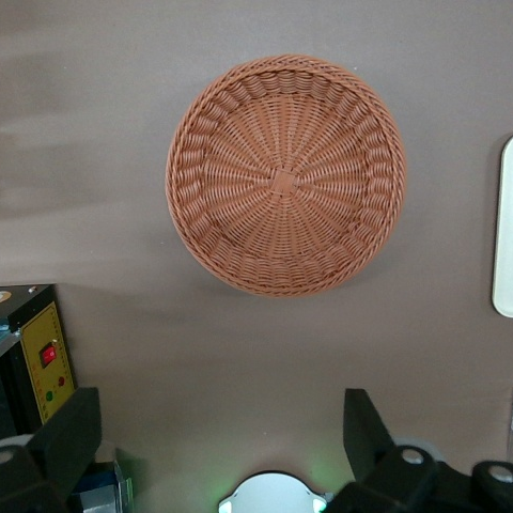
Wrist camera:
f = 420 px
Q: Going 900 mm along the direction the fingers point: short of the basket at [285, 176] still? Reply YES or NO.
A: NO
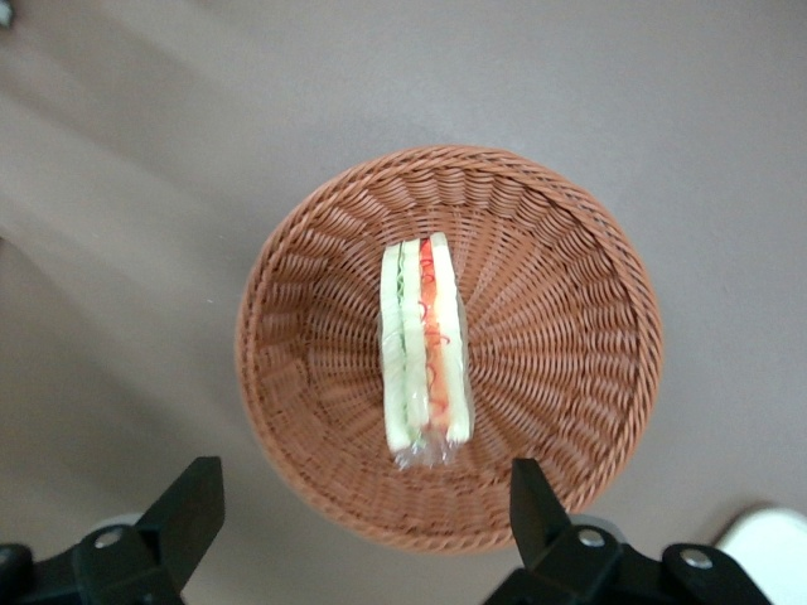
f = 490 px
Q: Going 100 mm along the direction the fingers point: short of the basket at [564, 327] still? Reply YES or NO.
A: YES
